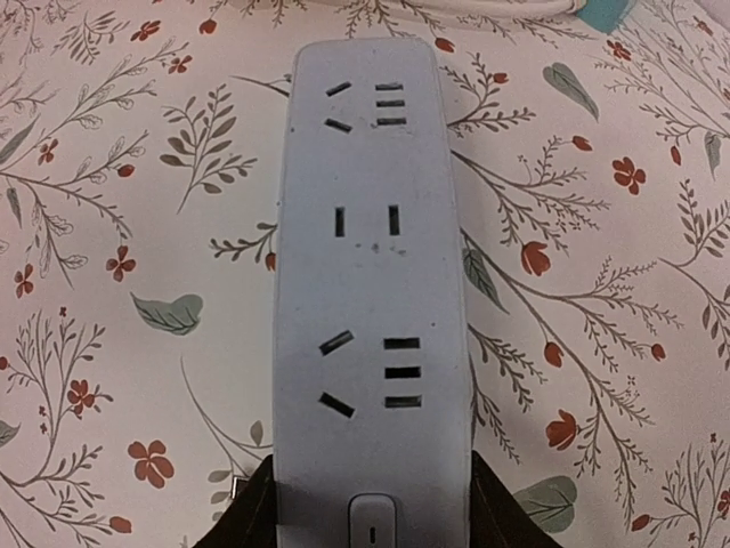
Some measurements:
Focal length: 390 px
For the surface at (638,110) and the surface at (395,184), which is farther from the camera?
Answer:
surface at (638,110)
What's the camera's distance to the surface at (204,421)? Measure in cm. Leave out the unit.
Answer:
10.5
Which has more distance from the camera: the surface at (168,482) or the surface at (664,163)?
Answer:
surface at (664,163)
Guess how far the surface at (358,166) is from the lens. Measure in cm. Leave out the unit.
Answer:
9.5
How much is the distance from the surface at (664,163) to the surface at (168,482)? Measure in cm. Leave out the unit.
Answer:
22.3
